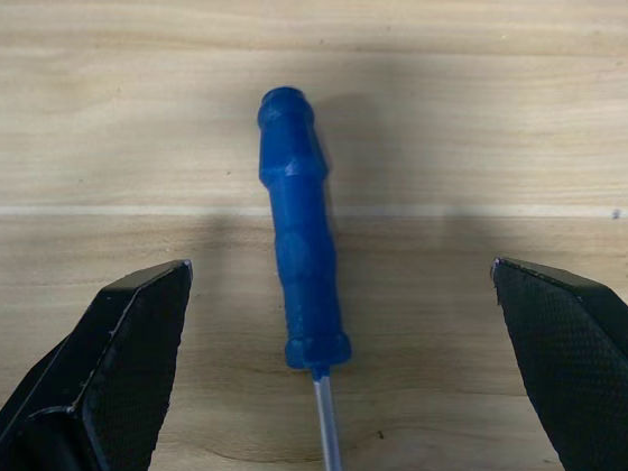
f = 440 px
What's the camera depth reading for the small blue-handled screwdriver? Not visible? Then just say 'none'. 4.9 inches
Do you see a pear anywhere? no
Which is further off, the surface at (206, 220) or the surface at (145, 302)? the surface at (206, 220)
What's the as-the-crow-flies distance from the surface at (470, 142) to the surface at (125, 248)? 5.0 inches
